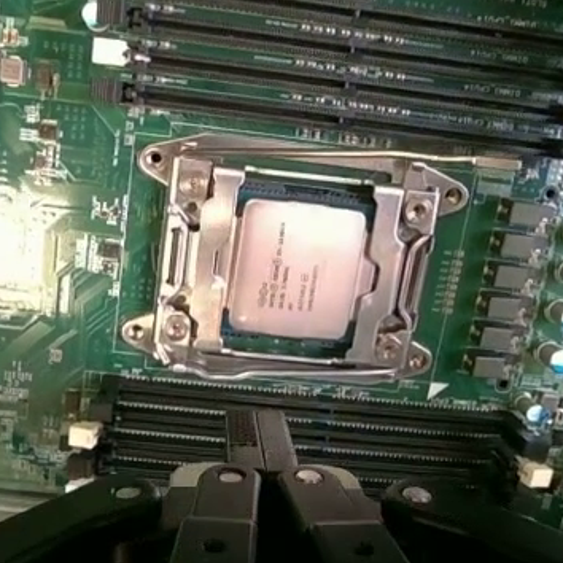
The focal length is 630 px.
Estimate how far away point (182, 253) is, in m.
0.193
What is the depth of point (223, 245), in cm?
19.2
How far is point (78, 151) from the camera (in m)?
0.191
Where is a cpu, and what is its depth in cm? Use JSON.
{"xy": [301, 269], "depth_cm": 19.3}
